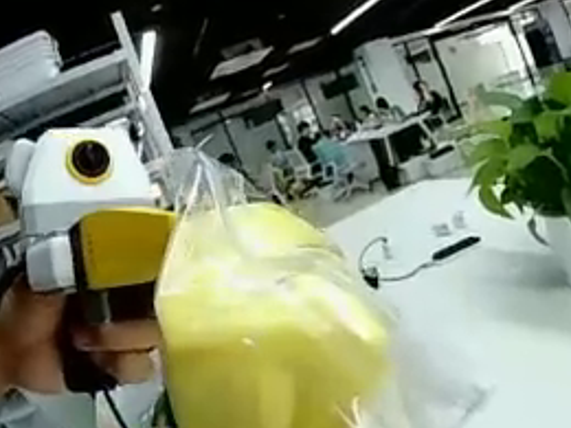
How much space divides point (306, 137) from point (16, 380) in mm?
5719

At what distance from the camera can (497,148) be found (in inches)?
23.91

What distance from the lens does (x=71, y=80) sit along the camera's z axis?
6.115ft

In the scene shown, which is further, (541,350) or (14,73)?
(14,73)

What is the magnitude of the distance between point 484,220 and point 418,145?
14.824 feet

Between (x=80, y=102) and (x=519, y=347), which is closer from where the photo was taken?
(x=519, y=347)

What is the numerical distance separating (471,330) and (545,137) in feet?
1.006

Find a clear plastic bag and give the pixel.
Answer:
(269, 330)

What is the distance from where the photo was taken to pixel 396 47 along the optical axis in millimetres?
5545

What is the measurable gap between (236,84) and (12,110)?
4047mm

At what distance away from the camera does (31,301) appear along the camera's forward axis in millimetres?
217

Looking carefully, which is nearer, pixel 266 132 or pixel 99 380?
pixel 99 380

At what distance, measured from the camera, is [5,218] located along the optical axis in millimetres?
1874

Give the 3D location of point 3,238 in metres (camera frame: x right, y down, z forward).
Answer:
(-1.297, 0.108, 1.850)

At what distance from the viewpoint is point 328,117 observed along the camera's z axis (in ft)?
19.265

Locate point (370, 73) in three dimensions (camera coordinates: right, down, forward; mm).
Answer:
(1087, -1788, 5646)

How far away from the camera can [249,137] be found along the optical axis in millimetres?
5832

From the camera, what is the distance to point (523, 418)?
0.424 meters
